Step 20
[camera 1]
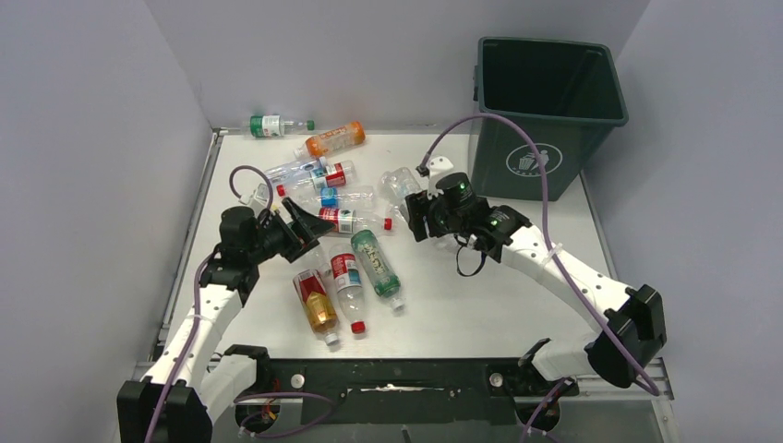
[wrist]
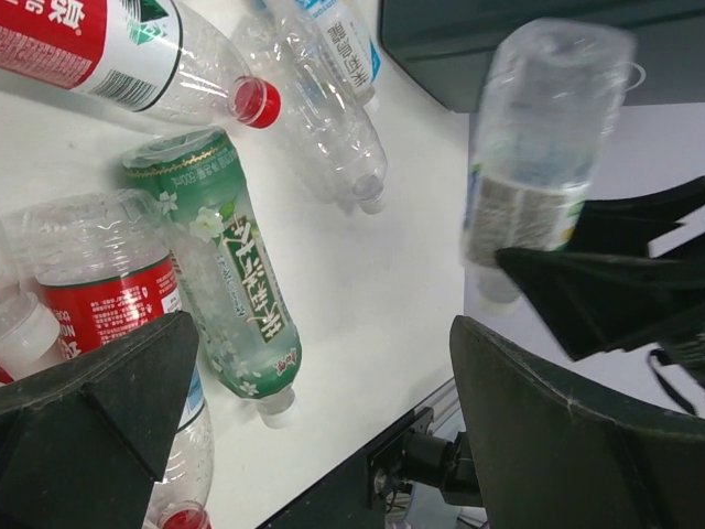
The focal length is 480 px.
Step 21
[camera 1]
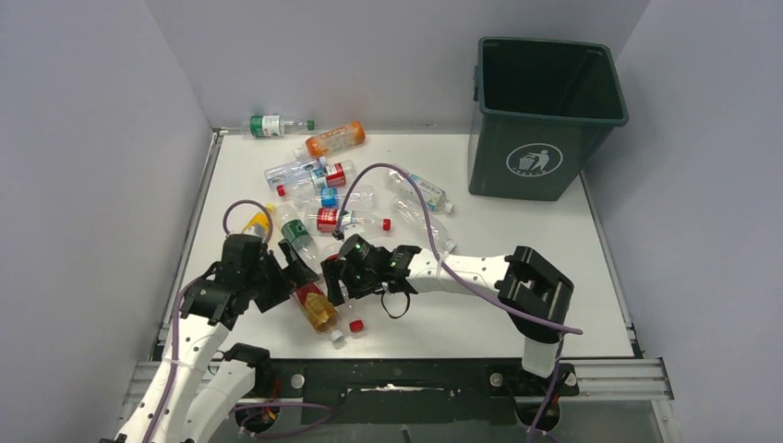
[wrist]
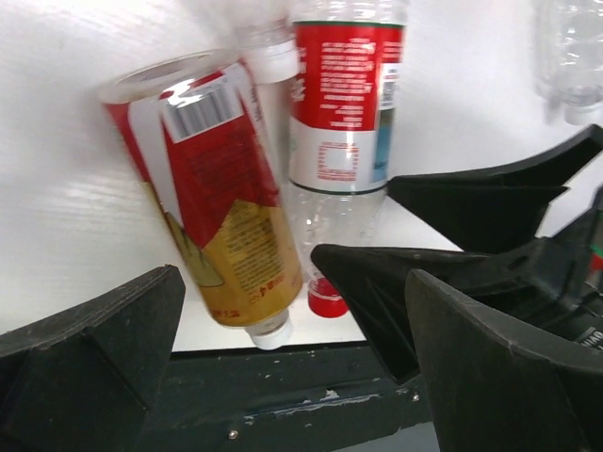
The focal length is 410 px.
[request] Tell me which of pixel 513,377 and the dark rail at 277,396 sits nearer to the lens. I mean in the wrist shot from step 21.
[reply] pixel 513,377
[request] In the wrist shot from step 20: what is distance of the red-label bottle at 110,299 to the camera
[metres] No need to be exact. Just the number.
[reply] 0.22
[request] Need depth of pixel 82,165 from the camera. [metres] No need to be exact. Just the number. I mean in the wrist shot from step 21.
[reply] 0.22
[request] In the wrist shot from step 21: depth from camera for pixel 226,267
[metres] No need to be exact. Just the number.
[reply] 0.21
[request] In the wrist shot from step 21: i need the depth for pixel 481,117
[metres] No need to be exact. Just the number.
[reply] 0.37
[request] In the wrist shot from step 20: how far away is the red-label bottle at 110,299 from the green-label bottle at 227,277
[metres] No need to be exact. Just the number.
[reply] 0.08
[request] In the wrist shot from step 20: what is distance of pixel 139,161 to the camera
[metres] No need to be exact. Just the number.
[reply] 0.25
